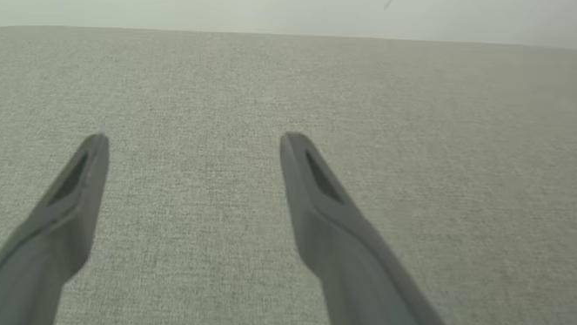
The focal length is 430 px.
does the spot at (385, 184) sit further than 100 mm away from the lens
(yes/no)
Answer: yes
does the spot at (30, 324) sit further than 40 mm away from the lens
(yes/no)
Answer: yes
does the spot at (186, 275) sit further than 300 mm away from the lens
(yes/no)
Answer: no
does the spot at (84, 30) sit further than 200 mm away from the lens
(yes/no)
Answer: yes
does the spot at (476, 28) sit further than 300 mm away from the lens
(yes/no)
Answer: yes
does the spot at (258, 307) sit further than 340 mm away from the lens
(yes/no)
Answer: no
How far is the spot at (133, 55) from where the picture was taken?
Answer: Around 377 mm.
